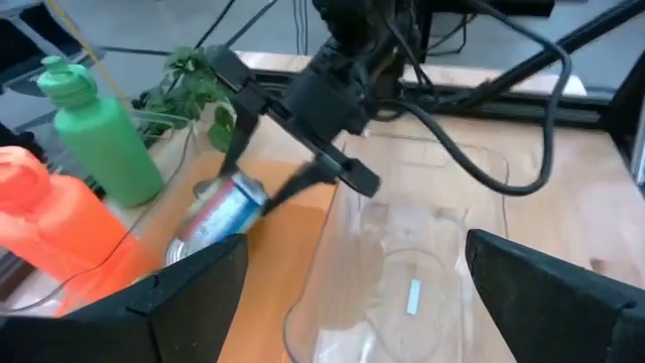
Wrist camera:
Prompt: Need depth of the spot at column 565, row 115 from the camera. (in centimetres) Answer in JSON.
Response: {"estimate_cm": 52.8}

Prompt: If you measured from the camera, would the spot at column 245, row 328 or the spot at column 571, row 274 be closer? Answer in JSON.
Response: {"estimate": "spot at column 571, row 274"}

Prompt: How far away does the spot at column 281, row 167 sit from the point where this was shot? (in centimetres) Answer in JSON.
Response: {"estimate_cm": 41.4}

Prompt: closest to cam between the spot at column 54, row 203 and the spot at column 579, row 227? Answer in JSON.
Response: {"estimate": "spot at column 54, row 203"}

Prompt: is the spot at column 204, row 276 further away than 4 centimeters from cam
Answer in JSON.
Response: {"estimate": true}

